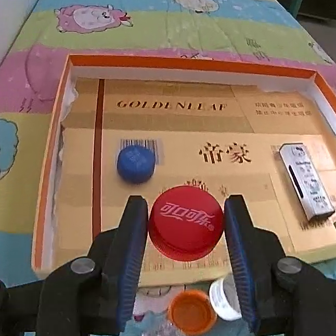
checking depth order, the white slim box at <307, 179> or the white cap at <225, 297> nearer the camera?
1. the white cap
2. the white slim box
1
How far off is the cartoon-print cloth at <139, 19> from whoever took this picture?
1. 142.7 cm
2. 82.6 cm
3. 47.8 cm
3
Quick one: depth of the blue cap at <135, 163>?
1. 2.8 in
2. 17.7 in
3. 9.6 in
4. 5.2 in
3
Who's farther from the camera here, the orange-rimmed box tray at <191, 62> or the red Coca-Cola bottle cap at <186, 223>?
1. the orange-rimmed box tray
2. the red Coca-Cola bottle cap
1
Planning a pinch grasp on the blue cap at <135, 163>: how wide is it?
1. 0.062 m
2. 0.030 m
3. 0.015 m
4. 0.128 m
2
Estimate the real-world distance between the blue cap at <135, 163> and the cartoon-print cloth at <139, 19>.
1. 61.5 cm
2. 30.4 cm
2
